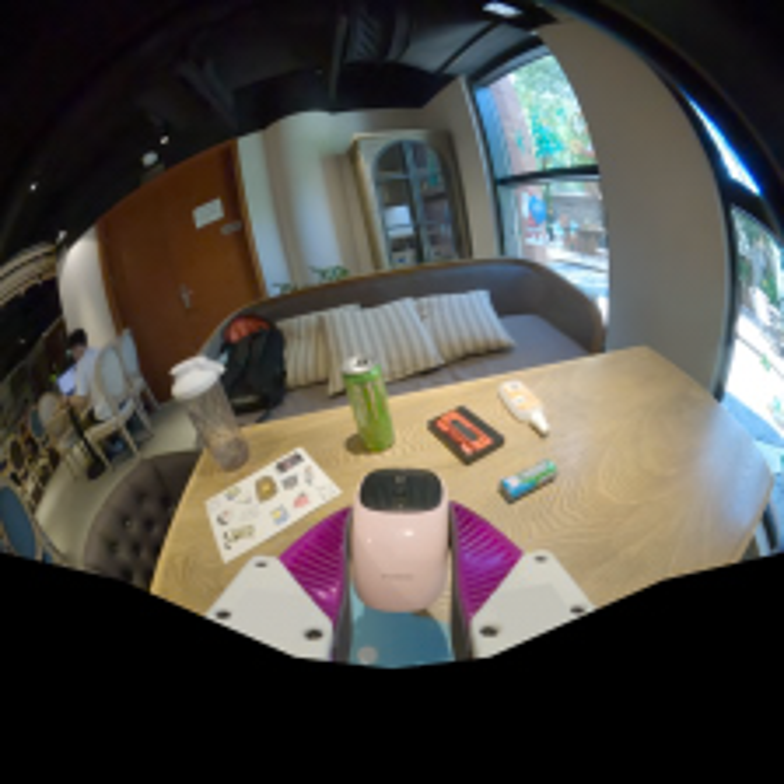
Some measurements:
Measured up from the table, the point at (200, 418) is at 12.9 cm.
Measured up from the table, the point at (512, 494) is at 1.6 cm.
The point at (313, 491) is 0.0 cm above the table.
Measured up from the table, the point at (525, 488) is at 1.6 cm.
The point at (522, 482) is 2.2 cm above the table.
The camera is 33.7 cm above the table.
